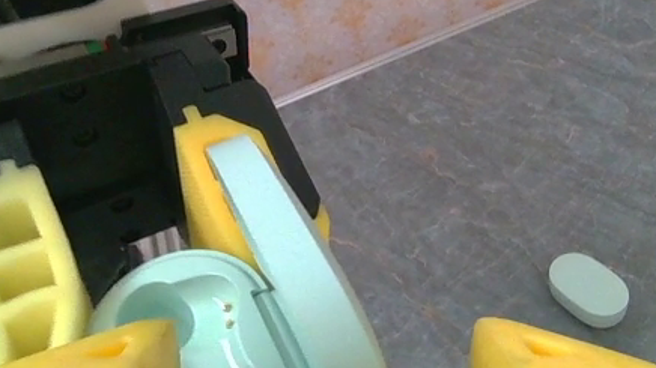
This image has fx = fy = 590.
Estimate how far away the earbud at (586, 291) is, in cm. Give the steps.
True size: about 4.6 cm
Edge pixels: (570, 315), (604, 265)
Size in the image = sqrt((604 - 570)^2 + (315 - 265)^2) = 60 px
Depth = focal length * true size / size in the image = 590 * 4.6 / 60 = 45.2 cm
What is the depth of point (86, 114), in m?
0.149
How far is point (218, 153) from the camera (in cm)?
10.6
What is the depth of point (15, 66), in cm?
14.8
